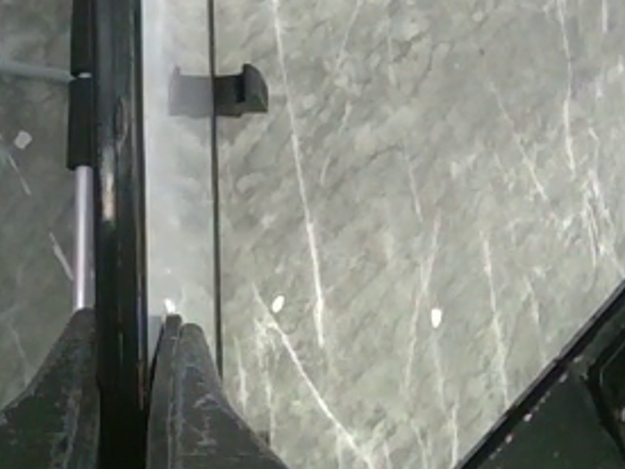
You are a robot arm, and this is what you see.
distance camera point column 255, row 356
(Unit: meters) 0.443 m
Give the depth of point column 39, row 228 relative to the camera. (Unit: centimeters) 37.6 cm
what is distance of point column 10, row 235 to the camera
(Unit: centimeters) 36.7 cm
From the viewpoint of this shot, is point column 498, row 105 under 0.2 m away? no
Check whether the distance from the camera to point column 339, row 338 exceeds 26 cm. yes
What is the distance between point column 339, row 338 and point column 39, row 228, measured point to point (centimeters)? 16.4 cm
